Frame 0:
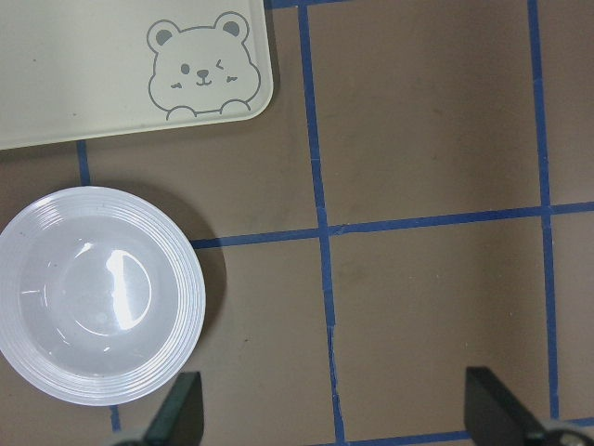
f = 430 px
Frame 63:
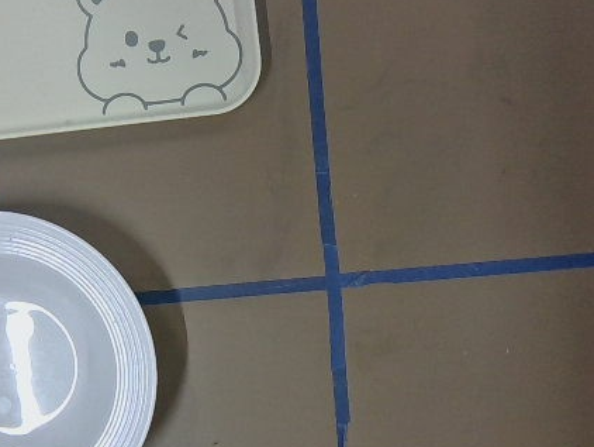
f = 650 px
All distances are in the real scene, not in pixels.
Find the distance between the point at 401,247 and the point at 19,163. 28.1 cm
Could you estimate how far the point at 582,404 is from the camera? 47.3 cm
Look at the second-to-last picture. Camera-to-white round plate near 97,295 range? 46.4 cm
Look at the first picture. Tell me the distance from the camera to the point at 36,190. 46.0 cm
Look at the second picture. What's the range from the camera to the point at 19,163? 46.4 cm
